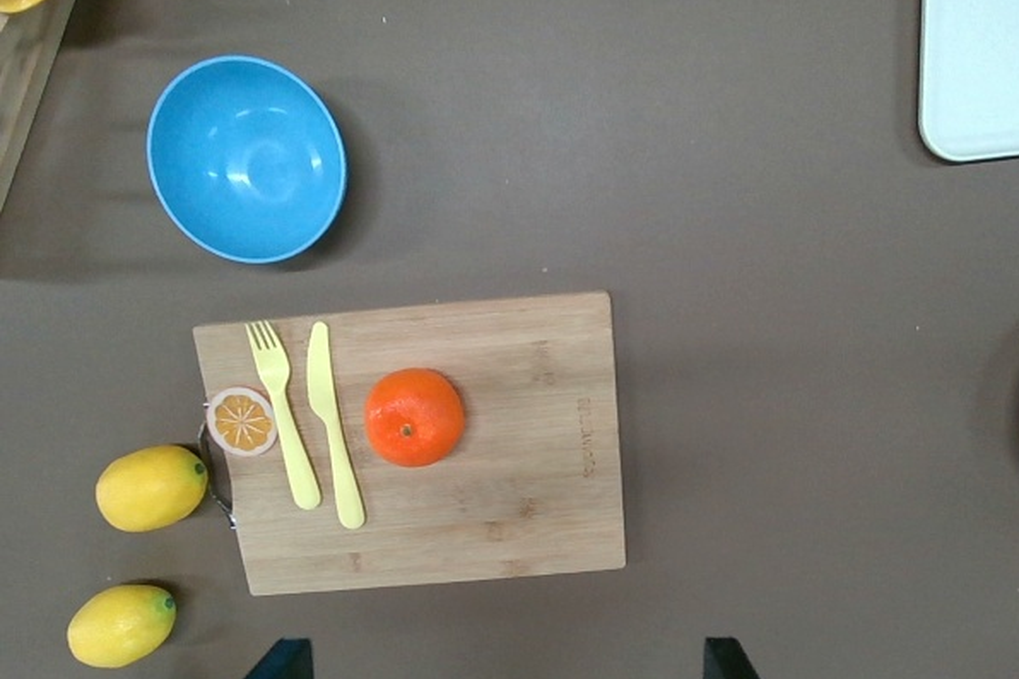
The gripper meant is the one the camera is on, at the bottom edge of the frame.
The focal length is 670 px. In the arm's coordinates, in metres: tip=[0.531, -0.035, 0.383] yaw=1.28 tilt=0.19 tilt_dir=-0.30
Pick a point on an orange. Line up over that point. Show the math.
Orange: at (412, 407)
Going straight down, the gripper lands at: (540, 350)
Error right in the image ≈ -0.091 m
Error up in the image ≈ -0.029 m
Image right, in the arm's axes = (cos(yaw), sin(yaw)) = (cos(1.28), sin(1.28)) = (0.287, 0.958)
Image up, in the arm's axes = (-sin(yaw), cos(yaw)) = (-0.958, 0.287)
Move = error right × image right + error up × image up = -0.091 × (0.287, 0.958) + (-0.029) × (-0.958, 0.287) = (0.002, -0.096) m
Goal = tip + move = (0.531, -0.035) + (0.002, -0.096) = (0.533, -0.131) m
Distance to move = √(0.002² + (-0.096)²) = 0.096 m
Lined up already (within 0.02 m)? 0.096 ≥ 0.02, so no
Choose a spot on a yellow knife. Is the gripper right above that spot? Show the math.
Yellow knife: at (320, 373)
Going straight down, the gripper lands at: (540, 350)
Error right in the image ≈ -0.175 m
Error up in the image ≈ -0.015 m
Image right, in the arm's axes = (cos(yaw), sin(yaw)) = (cos(1.28), sin(1.28)) = (0.287, 0.958)
Image up, in the arm's axes = (-sin(yaw), cos(yaw)) = (-0.958, 0.287)
Move = error right × image right + error up × image up = -0.175 × (0.287, 0.958) + (-0.015) × (-0.958, 0.287) = (-0.036, -0.172) m
Goal = tip + move = (0.531, -0.035) + (-0.036, -0.172) = (0.495, -0.207) m
Distance to move = √((-0.036)² + (-0.172)²) = 0.176 m
Lined up (within 0.02 m)? 0.176 ≥ 0.02, so no
